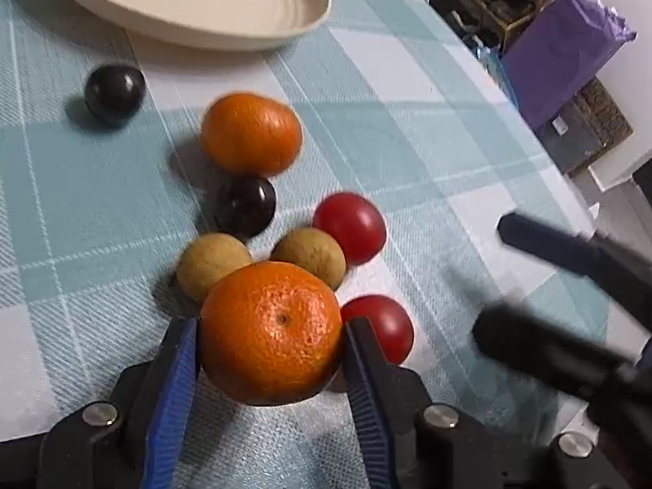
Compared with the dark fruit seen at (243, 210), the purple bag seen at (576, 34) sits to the right in the photo.
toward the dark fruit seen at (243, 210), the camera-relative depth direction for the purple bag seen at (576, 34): closer
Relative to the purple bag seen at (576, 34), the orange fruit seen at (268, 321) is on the left in the image.
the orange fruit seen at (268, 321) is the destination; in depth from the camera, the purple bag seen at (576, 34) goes closer
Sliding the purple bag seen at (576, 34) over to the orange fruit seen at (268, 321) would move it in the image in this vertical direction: down.
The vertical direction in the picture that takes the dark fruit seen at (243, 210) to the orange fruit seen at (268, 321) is down.
